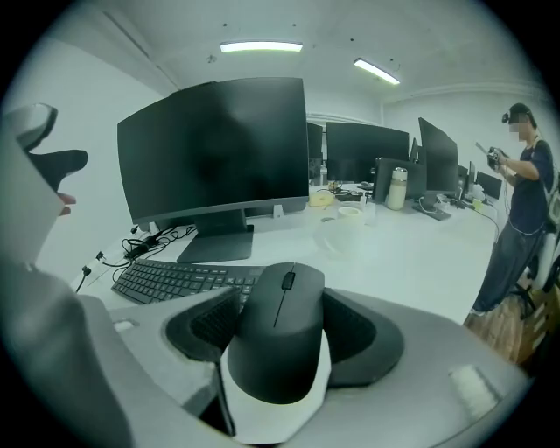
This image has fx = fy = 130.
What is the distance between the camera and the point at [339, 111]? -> Roughly 253.7 cm.
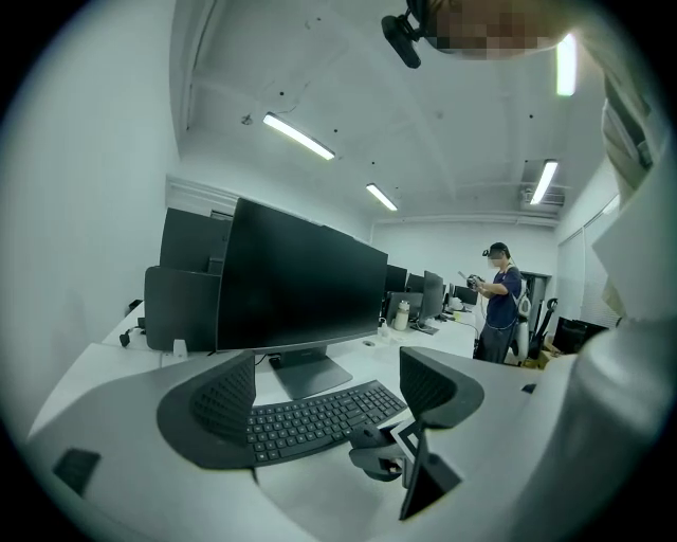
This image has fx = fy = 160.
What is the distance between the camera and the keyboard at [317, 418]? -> Roughly 26.2 cm.
